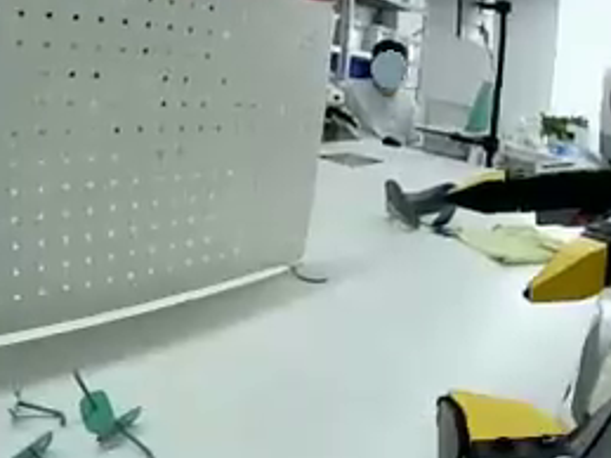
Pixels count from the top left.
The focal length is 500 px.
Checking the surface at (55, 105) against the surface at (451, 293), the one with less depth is the surface at (55, 105).
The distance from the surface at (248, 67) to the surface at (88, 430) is 41.3 centimetres.
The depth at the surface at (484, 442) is 8.9 centimetres.
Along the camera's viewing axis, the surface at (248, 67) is 54.5 centimetres out.
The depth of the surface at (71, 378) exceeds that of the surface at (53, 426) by 6.4 centimetres.
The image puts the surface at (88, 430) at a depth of 33.6 centimetres.
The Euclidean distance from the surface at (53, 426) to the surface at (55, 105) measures 27.0 centimetres.
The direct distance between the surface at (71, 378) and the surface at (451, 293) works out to 53.4 centimetres.
